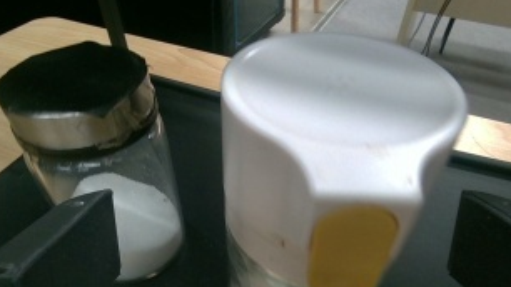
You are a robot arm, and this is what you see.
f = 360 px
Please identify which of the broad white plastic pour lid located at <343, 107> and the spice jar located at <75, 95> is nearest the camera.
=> the broad white plastic pour lid
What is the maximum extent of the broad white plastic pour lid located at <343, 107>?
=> 7.3 centimetres
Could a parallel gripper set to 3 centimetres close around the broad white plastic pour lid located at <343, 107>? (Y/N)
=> N
